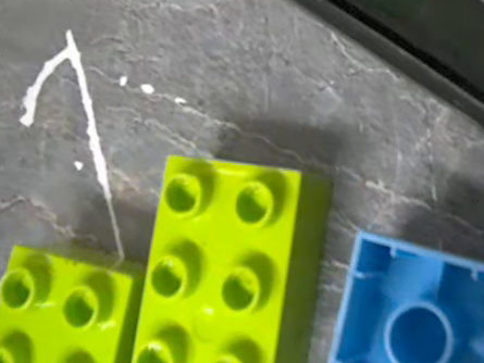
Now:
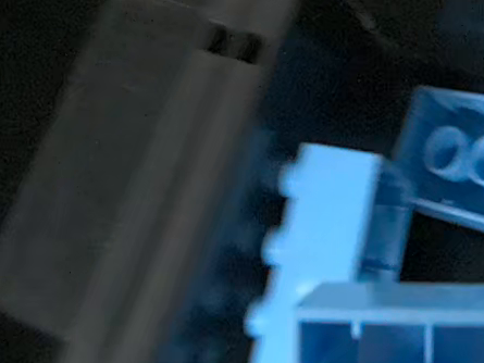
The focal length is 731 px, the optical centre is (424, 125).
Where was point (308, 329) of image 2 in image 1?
moved
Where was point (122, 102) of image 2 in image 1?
out of view
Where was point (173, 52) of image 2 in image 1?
out of view
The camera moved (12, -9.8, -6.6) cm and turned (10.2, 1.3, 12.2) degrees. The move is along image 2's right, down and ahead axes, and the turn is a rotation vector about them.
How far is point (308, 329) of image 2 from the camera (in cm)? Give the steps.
Same point in image 1: it moved, so can't triangulate
Estimated depth ~ 8.5 cm
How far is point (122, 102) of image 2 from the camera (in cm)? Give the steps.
Same point in image 1: out of view, so can't triangulate
Estimated depth ~ 26.1 cm
